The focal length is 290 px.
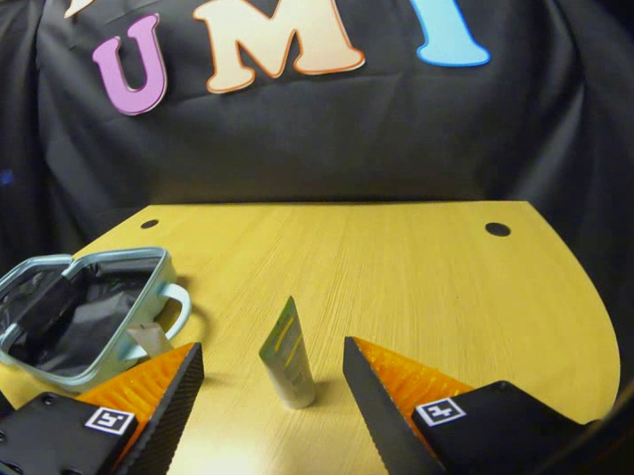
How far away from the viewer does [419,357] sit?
29.3 centimetres

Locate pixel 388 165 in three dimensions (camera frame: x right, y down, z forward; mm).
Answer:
(170, -185, 630)

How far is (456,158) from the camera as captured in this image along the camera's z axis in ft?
1.94

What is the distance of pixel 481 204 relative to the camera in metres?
0.61

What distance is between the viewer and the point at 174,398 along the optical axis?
8.6cm

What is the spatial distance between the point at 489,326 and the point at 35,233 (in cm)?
143.6

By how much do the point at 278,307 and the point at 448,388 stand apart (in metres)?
0.33

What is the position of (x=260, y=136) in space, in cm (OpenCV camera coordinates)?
(-12.8, -27.2, 63.1)

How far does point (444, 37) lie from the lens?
0.44m

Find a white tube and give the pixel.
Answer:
(287,353)

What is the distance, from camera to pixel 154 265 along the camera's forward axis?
41.9cm

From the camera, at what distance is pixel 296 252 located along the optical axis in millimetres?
521

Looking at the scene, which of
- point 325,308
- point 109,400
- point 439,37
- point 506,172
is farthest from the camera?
point 506,172

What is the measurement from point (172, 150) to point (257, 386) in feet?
2.28

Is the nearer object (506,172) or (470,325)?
(470,325)

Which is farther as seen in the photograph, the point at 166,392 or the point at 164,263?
the point at 164,263

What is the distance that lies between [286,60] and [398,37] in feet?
0.87

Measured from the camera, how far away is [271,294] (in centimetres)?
42.3
